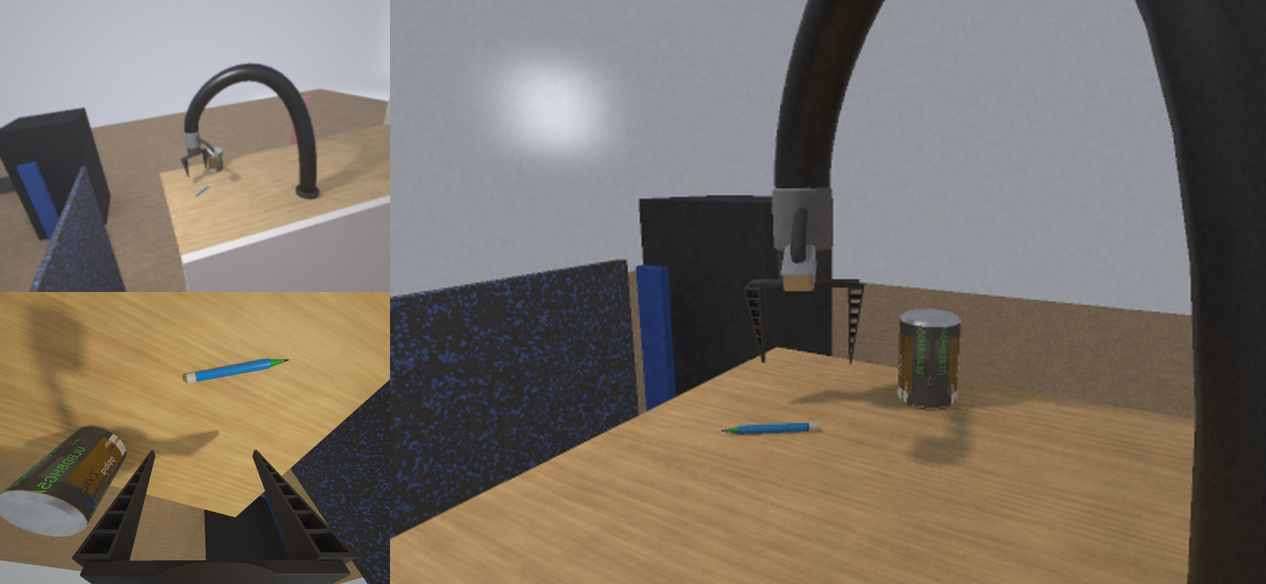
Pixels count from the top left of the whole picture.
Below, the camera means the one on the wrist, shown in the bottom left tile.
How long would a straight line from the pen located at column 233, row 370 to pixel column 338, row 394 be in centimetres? 13.2 cm
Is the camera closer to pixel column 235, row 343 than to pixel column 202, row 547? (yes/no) Yes
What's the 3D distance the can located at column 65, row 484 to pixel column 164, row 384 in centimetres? 13.7 cm
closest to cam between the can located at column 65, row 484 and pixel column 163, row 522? The can located at column 65, row 484
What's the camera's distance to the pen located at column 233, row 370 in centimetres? 15.8 cm
